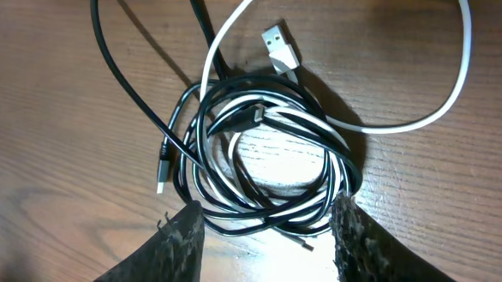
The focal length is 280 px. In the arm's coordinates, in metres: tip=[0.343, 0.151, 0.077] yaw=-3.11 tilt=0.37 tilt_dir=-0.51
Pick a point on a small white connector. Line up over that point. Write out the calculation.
Small white connector: at (285, 63)
Spot straight below the gripper: (306, 151)
Gap right in the image ≈ -0.012 m
Gap up in the image ≈ 0.053 m
Image right, in the arm's axes = (cos(yaw), sin(yaw)) = (cos(-3.11), sin(-3.11)) = (-1.000, -0.032)
Image up, in the arm's axes = (-sin(yaw), cos(yaw)) = (0.032, -1.000)
Move = gap right * image right + gap up * image up = -0.012 * (-1.000, -0.032) + 0.053 * (0.032, -1.000) = (0.014, -0.053) m
Goal = tip + move = (0.343, 0.151) + (0.014, -0.053) = (0.357, 0.098) m
Length of the move = sqrt(0.014^2 + (-0.053)^2) = 0.055 m
Lined up to begin with (within 0.02 m)? 0.055 >= 0.02, so no
